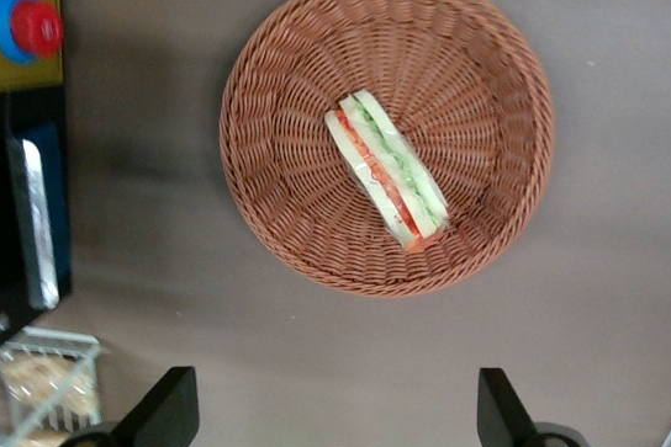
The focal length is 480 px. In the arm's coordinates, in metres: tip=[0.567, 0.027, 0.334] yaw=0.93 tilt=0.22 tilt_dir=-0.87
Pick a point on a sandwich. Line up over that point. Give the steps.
Sandwich: pixel (387, 170)
Going straight down, the gripper lands at: (375, 172)
Error right in the picture ≈ 0.010 m
Error up in the picture ≈ 0.002 m
Picture right, in the arm's axes = (cos(yaw), sin(yaw)) = (cos(0.93), sin(0.93)) = (0.598, 0.802)
Picture up, in the arm's axes = (-sin(yaw), cos(yaw)) = (-0.802, 0.598)
Move = error right × picture right + error up × picture up = 0.010 × (0.598, 0.802) + 0.002 × (-0.802, 0.598) = (0.004, 0.009) m
Target = tip + move = (0.567, 0.027) + (0.004, 0.009) = (0.571, 0.036) m
Distance to move = √(0.004² + 0.009²) = 0.010 m
Already lined up (within 0.02 m)? 0.010 < 0.02, so yes
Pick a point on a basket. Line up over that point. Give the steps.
Basket: pixel (275, 216)
Going straight down, the gripper lands at: (375, 172)
Error right in the picture ≈ -0.102 m
Error up in the picture ≈ -0.060 m
Picture right, in the arm's axes = (cos(yaw), sin(yaw)) = (cos(0.93), sin(0.93)) = (0.598, 0.802)
Picture up, in the arm's axes = (-sin(yaw), cos(yaw)) = (-0.802, 0.598)
Move = error right × picture right + error up × picture up = -0.102 × (0.598, 0.802) + (-0.060) × (-0.802, 0.598) = (-0.013, -0.118) m
Target = tip + move = (0.567, 0.027) + (-0.013, -0.118) = (0.554, -0.091) m
Distance to move = √((-0.013)² + (-0.118)²) = 0.119 m
Already lined up (within 0.02 m)? 0.119 ≥ 0.02, so no
